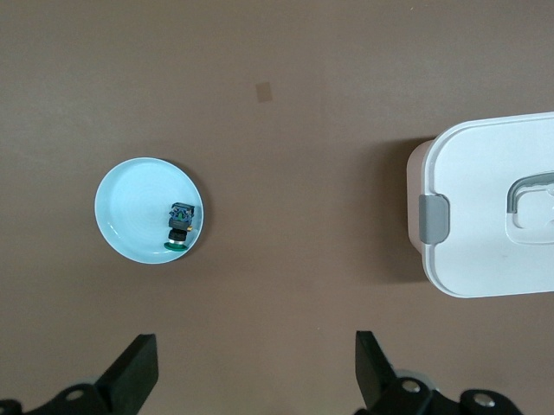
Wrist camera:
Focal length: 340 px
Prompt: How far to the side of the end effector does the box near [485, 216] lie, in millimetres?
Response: 272 millimetres right

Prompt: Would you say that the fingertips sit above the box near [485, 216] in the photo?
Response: no

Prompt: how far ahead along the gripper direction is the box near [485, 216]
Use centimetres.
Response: ~26.4 centimetres

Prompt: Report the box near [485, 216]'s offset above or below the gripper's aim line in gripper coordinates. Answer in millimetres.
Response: 32 millimetres up

